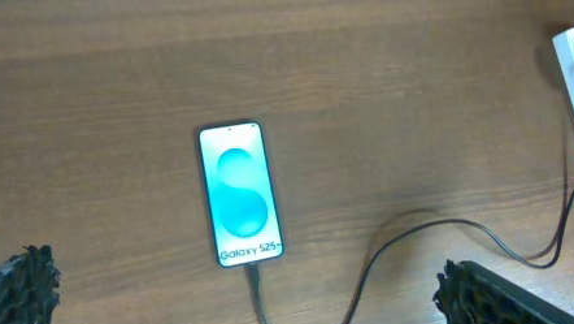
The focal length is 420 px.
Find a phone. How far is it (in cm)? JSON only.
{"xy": [231, 143], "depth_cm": 49.7}
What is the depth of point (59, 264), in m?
0.446
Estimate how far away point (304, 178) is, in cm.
51.2
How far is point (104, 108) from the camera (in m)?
0.491
